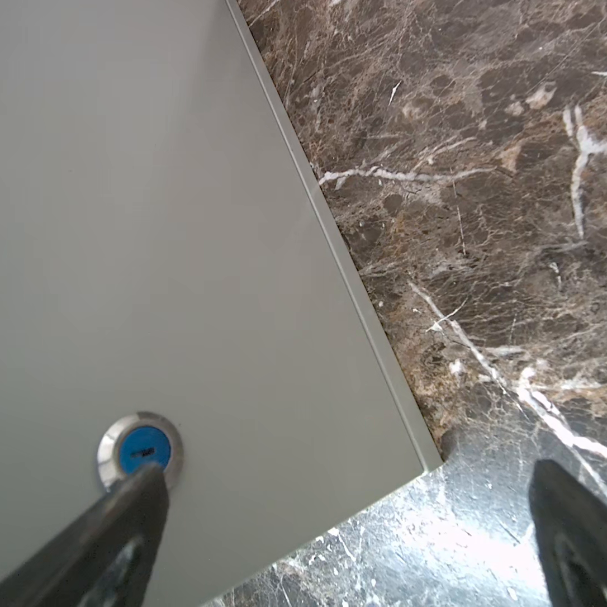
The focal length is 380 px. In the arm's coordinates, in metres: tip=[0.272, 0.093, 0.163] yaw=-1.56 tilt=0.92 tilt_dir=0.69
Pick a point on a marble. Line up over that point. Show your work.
Marble: pixel (587, 121)
Spot straight below the gripper: (517, 408)
Gap right in the picture ≈ 0.052 m
Gap up in the picture ≈ 0.145 m
Picture right, in the arm's axes = (cos(yaw), sin(yaw)) = (cos(-1.56), sin(-1.56)) = (0.011, -1.000)
Picture up, in the arm's axes = (-sin(yaw), cos(yaw)) = (1.000, 0.011)
Move = gap right × picture right + gap up × picture up = 0.052 × (0.011, -1.000) + 0.145 × (1.000, 0.011) = (0.146, -0.050) m
Target = tip + move = (0.272, 0.093) + (0.146, -0.050) = (0.418, 0.043) m
Length of the move = √(0.146² + (-0.050)²) = 0.154 m
Already lined up (within 0.02 m)? 0.154 ≥ 0.02, so no
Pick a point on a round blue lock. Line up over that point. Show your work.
Round blue lock: pixel (143, 447)
Spot straight below the gripper: (517, 408)
Gap right in the picture ≈ -0.069 m
Gap up in the picture ≈ 0.002 m
Picture right, in the arm's axes = (cos(yaw), sin(yaw)) = (cos(-1.56), sin(-1.56)) = (0.011, -1.000)
Picture up, in the arm's axes = (-sin(yaw), cos(yaw)) = (1.000, 0.011)
Move = gap right × picture right + gap up × picture up = -0.069 × (0.011, -1.000) + 0.002 × (1.000, 0.011) = (0.001, 0.069) m
Target = tip + move = (0.272, 0.093) + (0.001, 0.069) = (0.273, 0.162) m
Length of the move = √(0.001² + 0.069²) = 0.069 m
Already lined up (within 0.02 m)? 0.069 ≥ 0.02, so no
